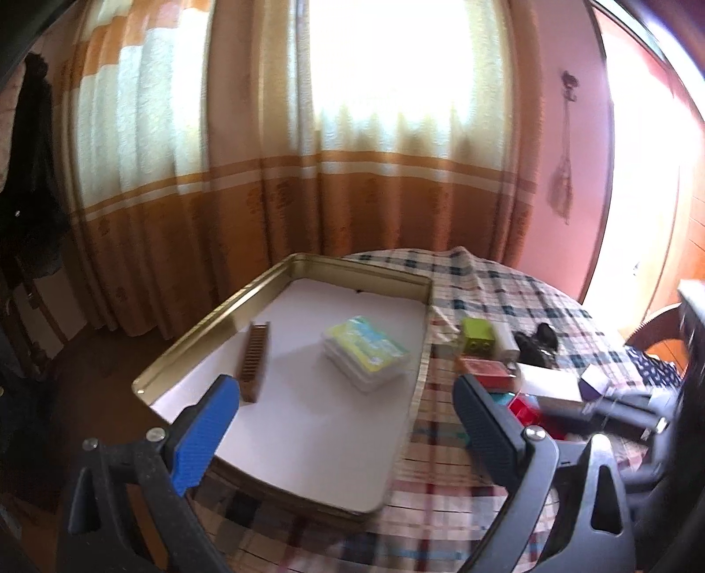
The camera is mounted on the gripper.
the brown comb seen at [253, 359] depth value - 24 cm
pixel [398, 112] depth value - 57 cm
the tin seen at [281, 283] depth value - 36 cm
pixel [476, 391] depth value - 9 cm
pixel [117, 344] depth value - 107 cm
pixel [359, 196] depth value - 72 cm
